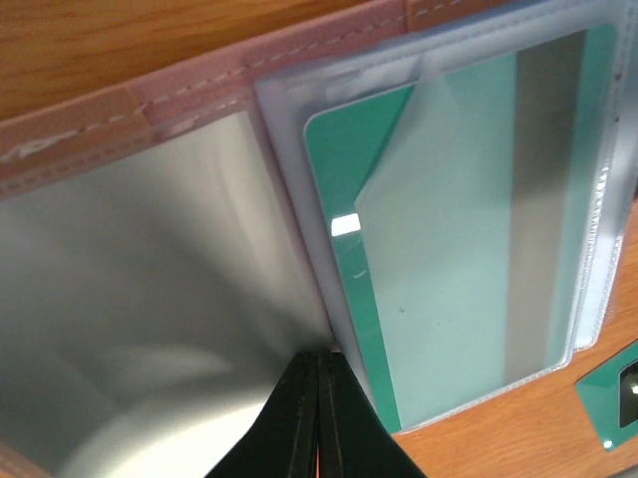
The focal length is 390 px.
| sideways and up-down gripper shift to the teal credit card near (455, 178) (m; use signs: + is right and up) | [0.02, 0.05] |
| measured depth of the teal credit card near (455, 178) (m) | 0.06 |
